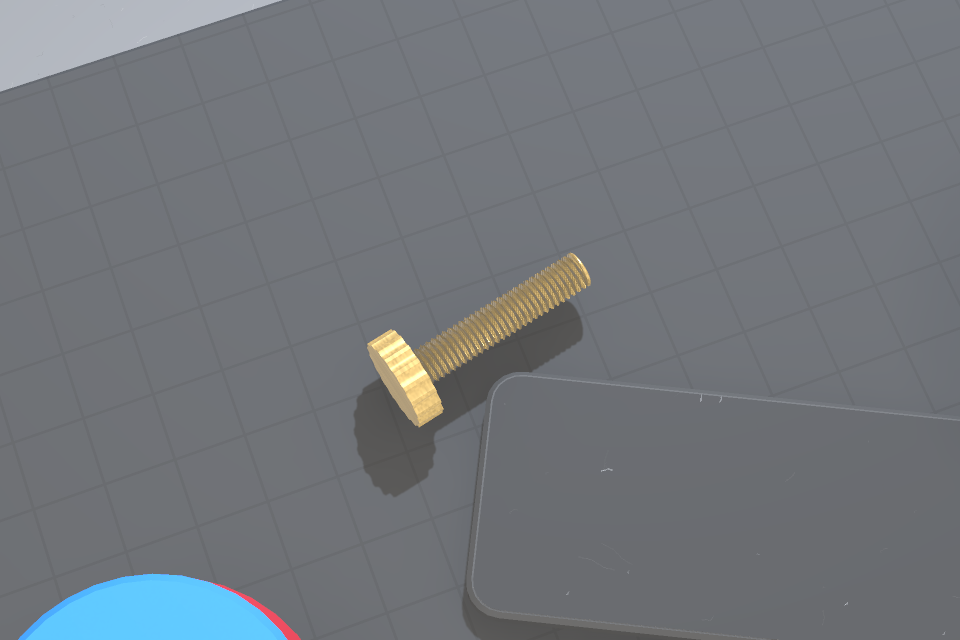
The picture puts the bolt near (469, 338) at a depth of 595 mm.
Seen from the camera, the spot at (110, 274) lies at a depth of 622 mm.
By my estimate, the spot at (523, 471) is 592 mm from the camera.
From where the picture was taken, the spot at (937, 448) is about 595 mm away.
The depth of the spot at (622, 440) is 596 mm.
The range from the camera to the spot at (16, 573) is 590 mm.
The distance from the camera to the spot at (507, 426) comes out to 597 mm.
The camera is separated from the spot at (643, 622) by 577 mm.
